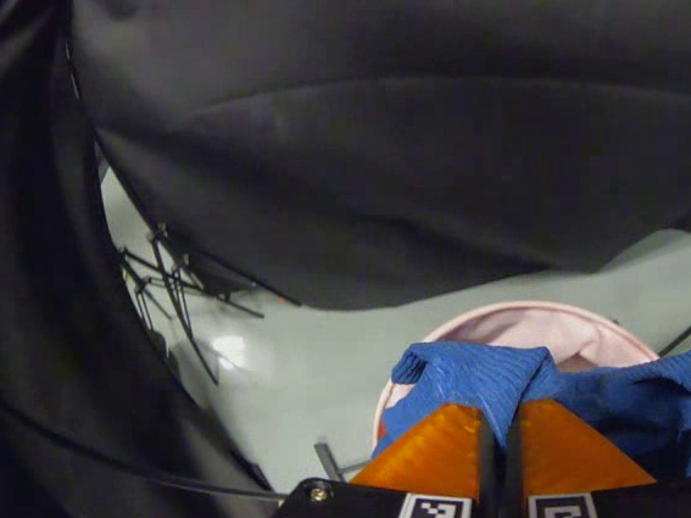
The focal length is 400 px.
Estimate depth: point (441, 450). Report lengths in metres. 0.103 m
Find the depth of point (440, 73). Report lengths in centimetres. 42.4 cm
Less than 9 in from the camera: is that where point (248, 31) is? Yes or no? No
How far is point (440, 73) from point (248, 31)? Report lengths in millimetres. 259 mm
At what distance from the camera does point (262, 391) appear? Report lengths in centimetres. 94.8 cm
